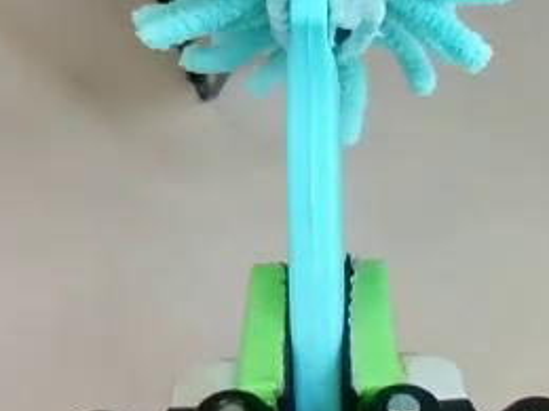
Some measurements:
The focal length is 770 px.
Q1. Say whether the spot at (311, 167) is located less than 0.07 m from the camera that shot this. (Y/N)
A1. N

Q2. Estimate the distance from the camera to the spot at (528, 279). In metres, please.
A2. The spot at (528, 279) sits about 0.620 m away.

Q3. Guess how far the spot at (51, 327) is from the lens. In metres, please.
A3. Looks like 0.537 m.

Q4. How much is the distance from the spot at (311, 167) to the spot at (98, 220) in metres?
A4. My estimate is 0.443 m.

